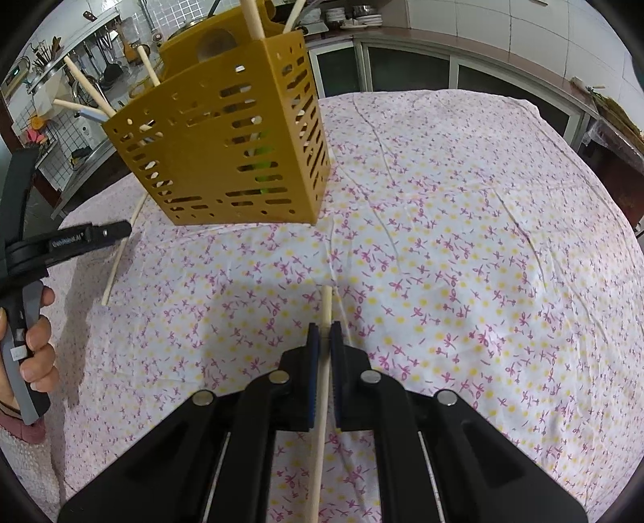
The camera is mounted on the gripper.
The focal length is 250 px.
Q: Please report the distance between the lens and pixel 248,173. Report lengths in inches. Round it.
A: 6 in
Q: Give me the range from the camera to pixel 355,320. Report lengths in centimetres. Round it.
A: 14 cm
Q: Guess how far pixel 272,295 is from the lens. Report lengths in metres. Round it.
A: 0.15 m
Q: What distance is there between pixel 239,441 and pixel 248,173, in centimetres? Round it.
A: 15 cm
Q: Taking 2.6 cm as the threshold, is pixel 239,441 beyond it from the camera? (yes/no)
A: yes
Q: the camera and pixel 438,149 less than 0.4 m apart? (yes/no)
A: yes
